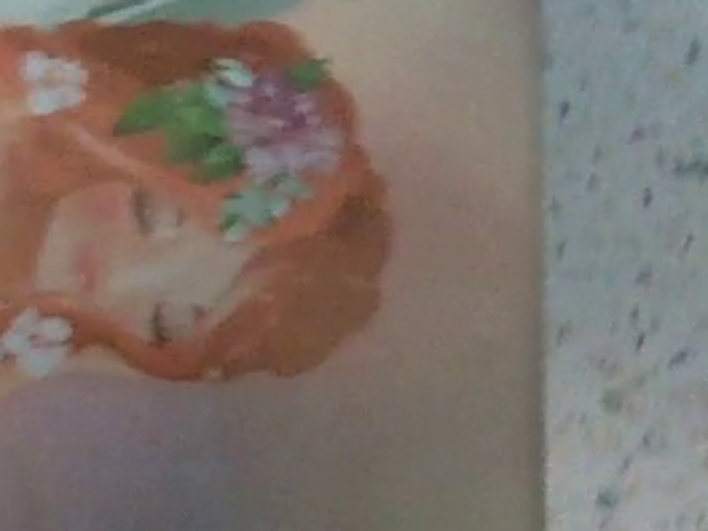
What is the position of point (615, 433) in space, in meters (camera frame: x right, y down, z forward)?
(0.046, 0.030, 0.194)

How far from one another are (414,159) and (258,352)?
0.023m

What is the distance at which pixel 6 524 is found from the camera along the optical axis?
0.290 feet

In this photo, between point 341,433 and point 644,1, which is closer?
point 341,433

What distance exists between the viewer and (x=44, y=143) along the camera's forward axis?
9.3 cm

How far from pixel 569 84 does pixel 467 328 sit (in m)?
0.109

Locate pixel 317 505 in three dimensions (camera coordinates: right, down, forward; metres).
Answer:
(-0.003, 0.022, 0.096)

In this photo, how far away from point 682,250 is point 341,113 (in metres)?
0.117

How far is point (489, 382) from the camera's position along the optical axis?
3.99 inches

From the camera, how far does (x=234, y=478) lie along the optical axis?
9.4 cm

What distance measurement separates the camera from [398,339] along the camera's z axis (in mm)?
100

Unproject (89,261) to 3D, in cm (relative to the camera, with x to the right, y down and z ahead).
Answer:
(-2.4, 0.0, 9.3)

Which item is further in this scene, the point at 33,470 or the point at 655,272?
the point at 655,272

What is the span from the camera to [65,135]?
94mm

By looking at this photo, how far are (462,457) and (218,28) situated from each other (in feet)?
0.149

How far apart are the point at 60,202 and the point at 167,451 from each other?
0.96 inches

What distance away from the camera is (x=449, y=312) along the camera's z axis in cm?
10.1

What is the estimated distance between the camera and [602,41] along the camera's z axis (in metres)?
0.202

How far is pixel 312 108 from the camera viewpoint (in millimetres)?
100

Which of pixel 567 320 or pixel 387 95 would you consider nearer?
pixel 387 95

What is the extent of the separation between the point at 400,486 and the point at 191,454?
0.065ft
